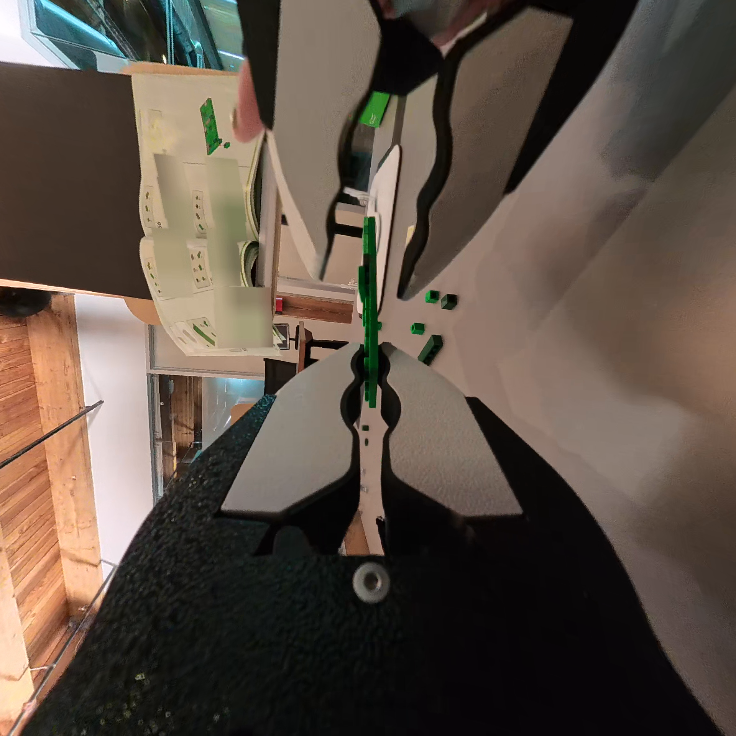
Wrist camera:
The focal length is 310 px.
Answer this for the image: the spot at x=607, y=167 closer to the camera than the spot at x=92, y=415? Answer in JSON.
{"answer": true}
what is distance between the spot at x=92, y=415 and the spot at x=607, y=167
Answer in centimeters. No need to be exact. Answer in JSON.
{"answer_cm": 486}
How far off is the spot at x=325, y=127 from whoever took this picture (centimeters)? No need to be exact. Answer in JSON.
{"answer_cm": 9}
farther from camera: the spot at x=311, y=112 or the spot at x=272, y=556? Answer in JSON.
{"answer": "spot at x=311, y=112"}
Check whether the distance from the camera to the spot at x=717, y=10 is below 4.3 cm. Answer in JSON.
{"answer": false}
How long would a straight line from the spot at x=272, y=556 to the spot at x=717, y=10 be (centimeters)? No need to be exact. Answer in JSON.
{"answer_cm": 19}
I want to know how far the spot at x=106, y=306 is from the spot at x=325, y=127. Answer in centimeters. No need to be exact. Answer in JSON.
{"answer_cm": 436}
